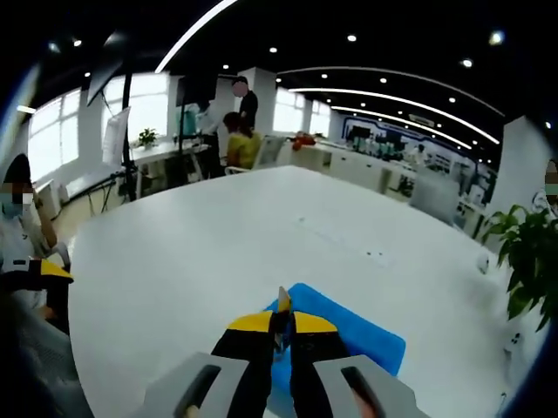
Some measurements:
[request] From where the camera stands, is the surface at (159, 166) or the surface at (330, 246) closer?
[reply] The surface at (330, 246)
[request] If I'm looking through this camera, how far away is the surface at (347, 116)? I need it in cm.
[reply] About 495 cm
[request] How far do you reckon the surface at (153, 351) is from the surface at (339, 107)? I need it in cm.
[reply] About 648 cm
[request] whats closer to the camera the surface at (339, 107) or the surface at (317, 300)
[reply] The surface at (317, 300)
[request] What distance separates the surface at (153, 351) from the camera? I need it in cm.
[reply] About 15 cm
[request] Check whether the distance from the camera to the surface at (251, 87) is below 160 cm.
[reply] No
